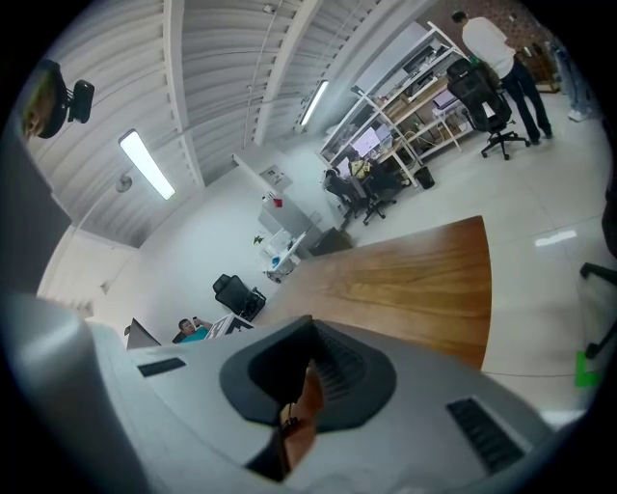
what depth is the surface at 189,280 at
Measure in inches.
70.5 in
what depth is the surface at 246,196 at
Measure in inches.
95.5 in
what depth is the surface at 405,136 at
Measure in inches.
75.8 in
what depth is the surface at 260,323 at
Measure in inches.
24.9 in
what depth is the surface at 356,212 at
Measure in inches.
116.1 in
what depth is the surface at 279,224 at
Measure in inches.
83.2 in
